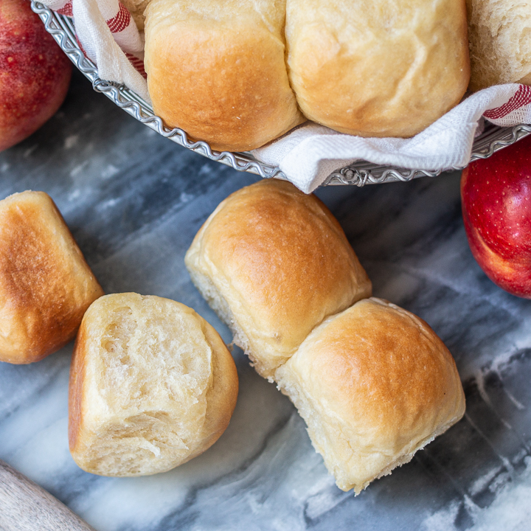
Measure how far the golden brown dinner roll at pixel (275, 268) and the surface at (434, 150) are from each other.
[A] 7 centimeters
[B] 3 centimeters
Answer: [A]
Camera-to-golden brown dinner roll at pixel (275, 268) range?
[A] 16 centimeters
[B] 27 centimeters
Answer: [B]
Tell me the distance from the viewpoint to the surface at (175, 369).
[A] 48 centimeters
[B] 27 centimeters
Answer: [B]
Which one is more distant from the lens: the surface at (412, 344) or the surface at (526, 23)?
[A] the surface at (526, 23)
[B] the surface at (412, 344)
Answer: [B]
Give the depth of the surface at (434, 150) relative to the camera.
[A] 23 centimeters
[B] 34 centimeters
[C] 78 centimeters
[D] 52 centimeters
Answer: [A]
Let me check the distance from the surface at (526, 23) to the surface at (412, 344).
[A] 7 centimeters
[B] 11 centimeters
[C] 5 centimeters
Answer: [B]
